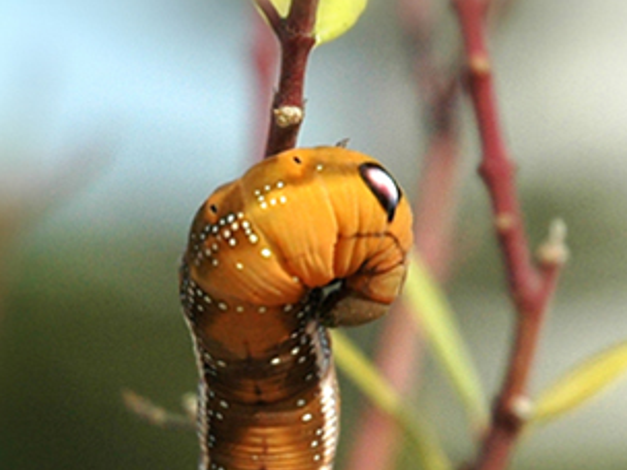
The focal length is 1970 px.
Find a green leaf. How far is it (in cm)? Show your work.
Location: (446, 341)
Edges: (411, 262), (485, 423)
Size in pixels = sqrt((485 - 411)^2 + (423 - 262)^2) = 177 px
Physical size ≈ 2.0 cm
Distance from the camera = focal length * physical size / size in pixels = 1970 * 2.0 / 177 = 22.3 cm
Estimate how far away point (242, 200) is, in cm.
18.4
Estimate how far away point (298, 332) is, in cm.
19.6
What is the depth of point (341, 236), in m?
0.186
